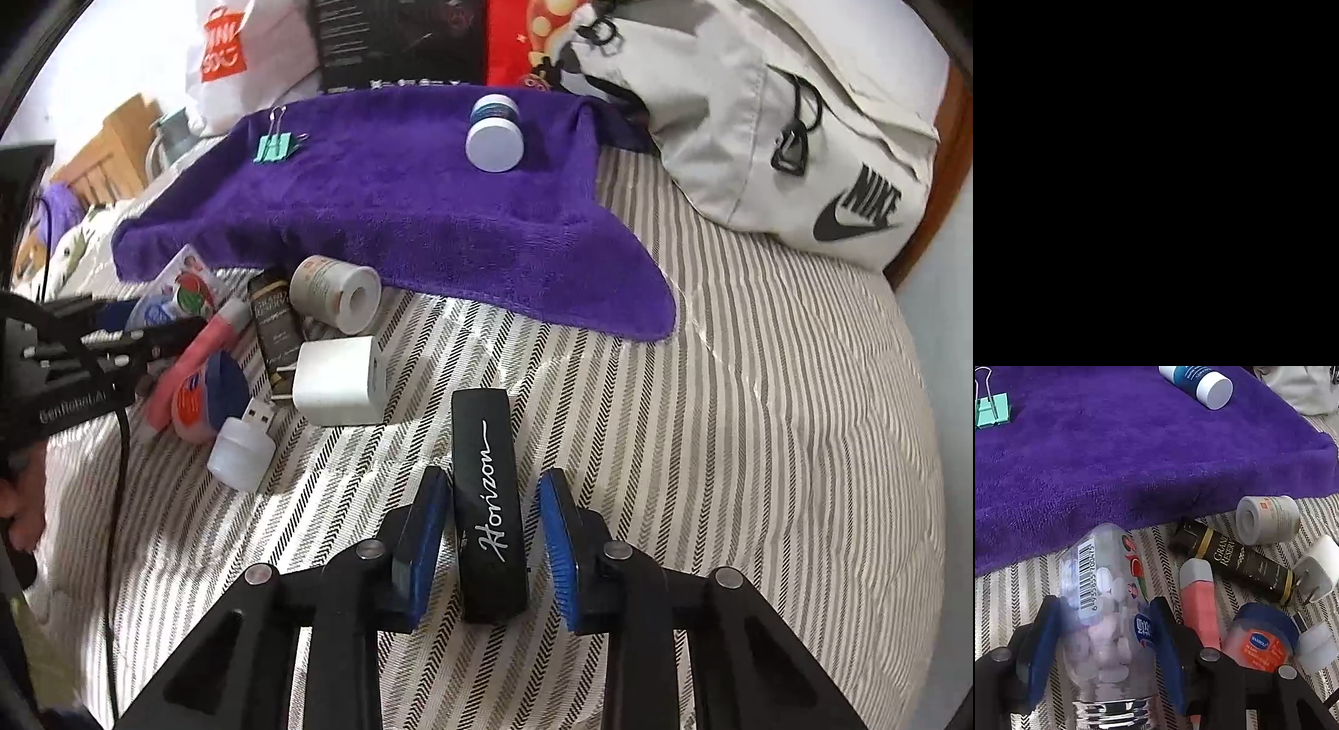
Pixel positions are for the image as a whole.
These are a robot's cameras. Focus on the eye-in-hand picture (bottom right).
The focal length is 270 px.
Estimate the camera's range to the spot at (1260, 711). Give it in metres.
The camera is 0.072 m from the spot at (1260, 711).
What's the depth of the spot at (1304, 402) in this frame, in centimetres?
Maybe 27.0 cm.
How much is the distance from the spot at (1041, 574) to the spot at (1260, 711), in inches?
About 4.6 in, straight-line.
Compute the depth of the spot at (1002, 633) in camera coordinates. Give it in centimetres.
Estimated at 10.8 cm.
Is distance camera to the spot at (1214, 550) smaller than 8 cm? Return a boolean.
False
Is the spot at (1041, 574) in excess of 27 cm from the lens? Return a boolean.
False
